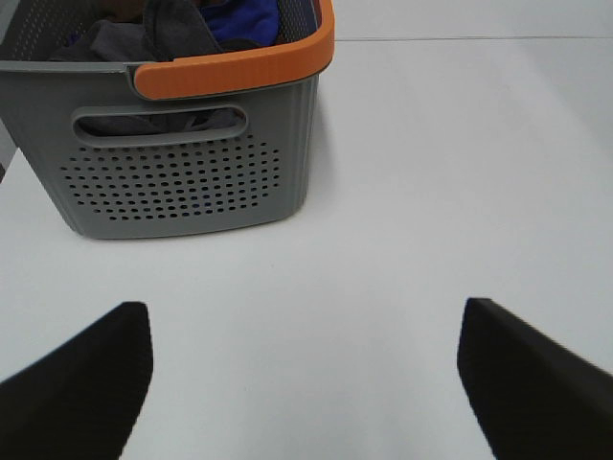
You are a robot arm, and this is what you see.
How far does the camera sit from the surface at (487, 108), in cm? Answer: About 60.5 centimeters.
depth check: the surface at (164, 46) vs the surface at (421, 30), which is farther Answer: The surface at (421, 30).
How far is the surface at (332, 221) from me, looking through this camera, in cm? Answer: About 47.1 centimeters.
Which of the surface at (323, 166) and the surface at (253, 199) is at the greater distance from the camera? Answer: Looks like the surface at (323, 166).
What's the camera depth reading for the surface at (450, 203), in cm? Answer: Its depth is about 49.3 centimeters.
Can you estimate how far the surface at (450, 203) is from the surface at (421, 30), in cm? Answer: About 36.6 centimeters, straight-line.
